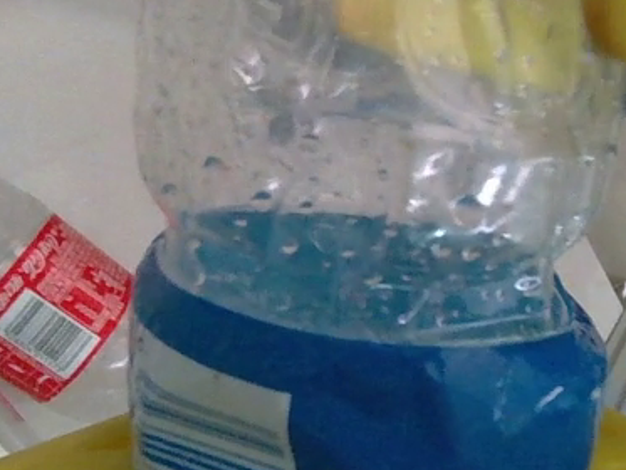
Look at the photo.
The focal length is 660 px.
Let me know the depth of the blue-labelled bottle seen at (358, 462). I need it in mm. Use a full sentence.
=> From the viewpoint of this photo, the blue-labelled bottle seen at (358, 462) is 59 mm away.
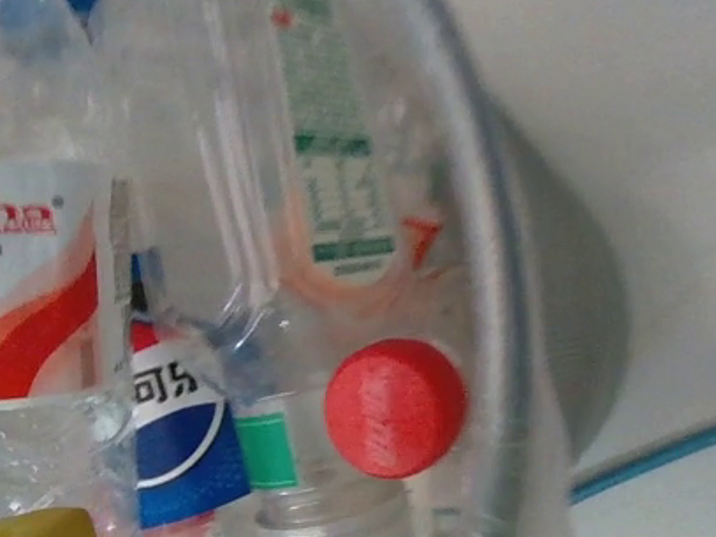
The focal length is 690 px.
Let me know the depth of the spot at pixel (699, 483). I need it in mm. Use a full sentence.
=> From the viewpoint of this photo, the spot at pixel (699, 483) is 332 mm away.
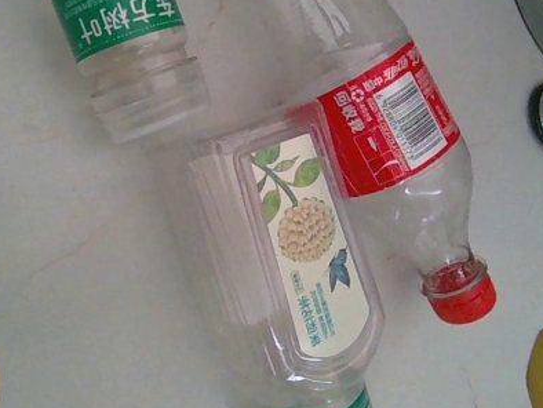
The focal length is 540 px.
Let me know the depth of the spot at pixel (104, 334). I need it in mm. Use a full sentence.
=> From the viewpoint of this photo, the spot at pixel (104, 334) is 212 mm away.
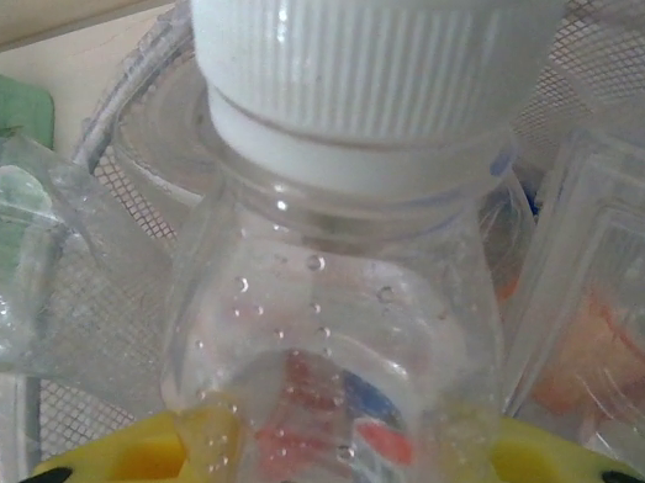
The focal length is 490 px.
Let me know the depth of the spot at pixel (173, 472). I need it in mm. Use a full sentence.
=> From the viewpoint of this photo, the spot at pixel (173, 472) is 72 mm away.
